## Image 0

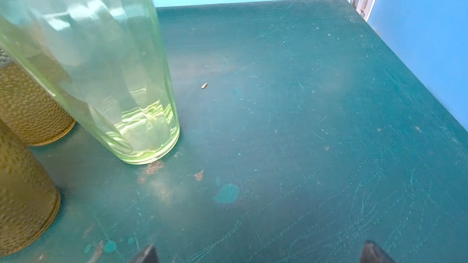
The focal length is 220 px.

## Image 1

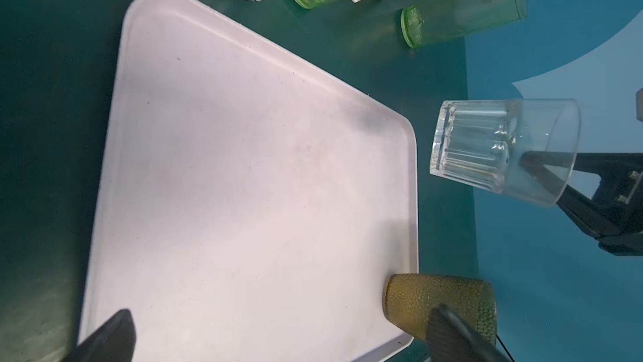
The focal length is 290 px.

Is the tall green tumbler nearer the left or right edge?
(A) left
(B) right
B
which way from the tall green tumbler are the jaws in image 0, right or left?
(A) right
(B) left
A
